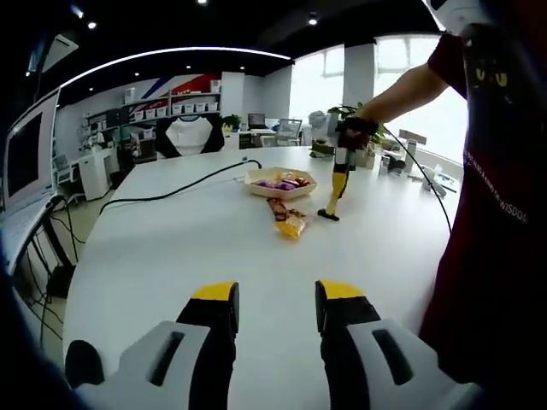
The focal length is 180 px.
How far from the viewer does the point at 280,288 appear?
0.212 meters

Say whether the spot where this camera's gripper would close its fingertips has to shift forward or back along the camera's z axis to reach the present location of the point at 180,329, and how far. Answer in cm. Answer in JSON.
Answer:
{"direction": "back", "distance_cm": 7.4}

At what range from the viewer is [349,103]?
246.0 centimetres

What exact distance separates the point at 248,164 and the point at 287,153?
1.220 feet

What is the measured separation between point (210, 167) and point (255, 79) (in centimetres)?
515.9

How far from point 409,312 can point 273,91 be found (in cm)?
526.6

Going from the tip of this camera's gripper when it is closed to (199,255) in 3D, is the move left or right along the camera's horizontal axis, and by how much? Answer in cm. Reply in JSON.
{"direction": "left", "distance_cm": 12.0}

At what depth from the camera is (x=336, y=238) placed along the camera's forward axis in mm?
312

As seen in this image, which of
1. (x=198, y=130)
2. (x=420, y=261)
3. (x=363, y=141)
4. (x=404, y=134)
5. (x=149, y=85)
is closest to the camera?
(x=420, y=261)

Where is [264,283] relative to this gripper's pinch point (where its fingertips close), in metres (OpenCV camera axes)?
(-0.016, 0.054, 0.094)

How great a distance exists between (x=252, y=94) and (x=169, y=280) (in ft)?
18.137

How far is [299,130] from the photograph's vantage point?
277.7 centimetres

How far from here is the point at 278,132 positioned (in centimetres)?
290.3

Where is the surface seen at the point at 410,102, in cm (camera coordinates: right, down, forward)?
(27.5, -20.9, 25.4)

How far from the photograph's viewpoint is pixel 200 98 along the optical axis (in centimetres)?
388.3

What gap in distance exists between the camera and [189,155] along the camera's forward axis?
1013 mm

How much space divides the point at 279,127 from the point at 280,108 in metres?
1.680

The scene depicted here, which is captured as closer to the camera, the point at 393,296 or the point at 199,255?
the point at 393,296

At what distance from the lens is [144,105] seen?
3.246 m

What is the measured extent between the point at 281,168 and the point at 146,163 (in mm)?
815

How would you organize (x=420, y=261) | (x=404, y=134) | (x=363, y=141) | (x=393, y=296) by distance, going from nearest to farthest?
(x=393, y=296) < (x=420, y=261) < (x=363, y=141) < (x=404, y=134)

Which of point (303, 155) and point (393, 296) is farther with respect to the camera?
point (303, 155)

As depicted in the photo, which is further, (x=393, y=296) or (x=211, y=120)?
(x=211, y=120)

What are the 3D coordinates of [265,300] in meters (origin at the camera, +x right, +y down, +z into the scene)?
(-0.016, 0.116, 0.193)

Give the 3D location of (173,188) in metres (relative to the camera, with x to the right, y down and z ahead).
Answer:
(-0.327, -0.045, 0.487)

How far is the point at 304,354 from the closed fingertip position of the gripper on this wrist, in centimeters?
10.4

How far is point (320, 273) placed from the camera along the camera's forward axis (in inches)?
9.29
